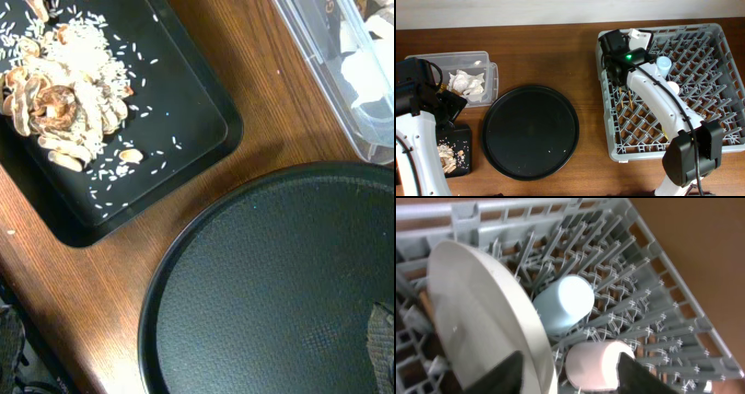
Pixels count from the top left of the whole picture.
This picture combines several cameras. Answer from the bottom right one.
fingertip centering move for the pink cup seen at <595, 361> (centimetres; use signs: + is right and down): (3.3, 9.7)
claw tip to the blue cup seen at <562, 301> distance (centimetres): 12.8
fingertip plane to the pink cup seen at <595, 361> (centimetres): 9.7
